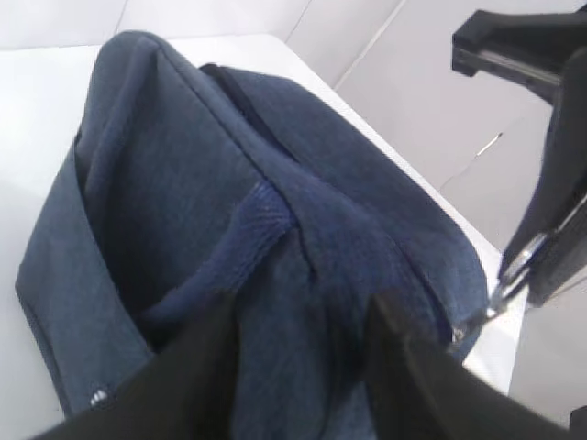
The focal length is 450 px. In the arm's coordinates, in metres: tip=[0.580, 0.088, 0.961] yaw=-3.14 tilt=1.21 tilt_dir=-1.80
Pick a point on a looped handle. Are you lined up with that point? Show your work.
Looped handle: pixel (249, 230)
Spot straight below the gripper: (302, 323)
Error right in the image ≈ -0.019 m
Error up in the image ≈ 0.024 m
Image right, in the arm's axes = (cos(yaw), sin(yaw)) = (cos(-3.14), sin(-3.14)) = (-1.000, -0.002)
Image up, in the arm's axes = (-sin(yaw), cos(yaw)) = (0.002, -1.000)
Move = error right · image right + error up · image up = -0.019 · (-1.000, -0.002) + 0.024 · (0.002, -1.000) = (0.019, -0.024) m
New position = tip + move = (0.580, 0.088) + (0.019, -0.024) = (0.599, 0.064) m
Distance to move = √(0.019² + (-0.024)²) = 0.031 m
Lined up (within 0.02 m)? 0.031 ≥ 0.02, so no
